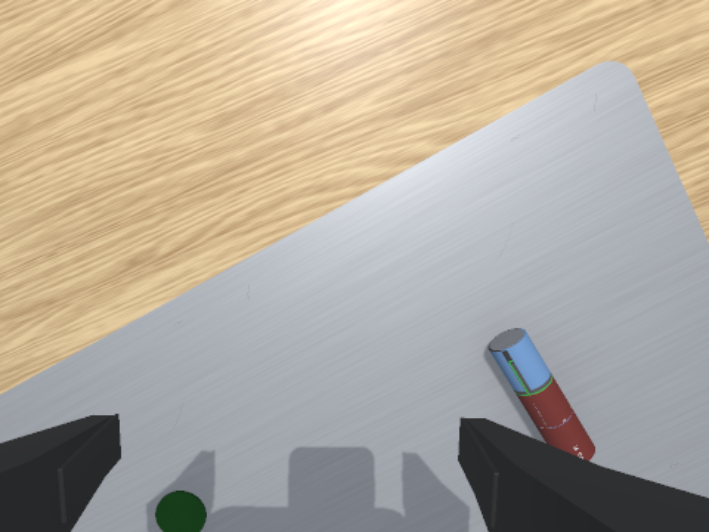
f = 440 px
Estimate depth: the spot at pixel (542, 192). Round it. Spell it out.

twenty-one centimetres

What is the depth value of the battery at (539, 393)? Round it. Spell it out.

twenty centimetres

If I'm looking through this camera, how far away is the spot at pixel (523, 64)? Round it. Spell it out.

twenty centimetres

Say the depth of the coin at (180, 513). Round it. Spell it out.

twenty-two centimetres

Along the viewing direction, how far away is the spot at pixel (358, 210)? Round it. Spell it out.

twenty centimetres

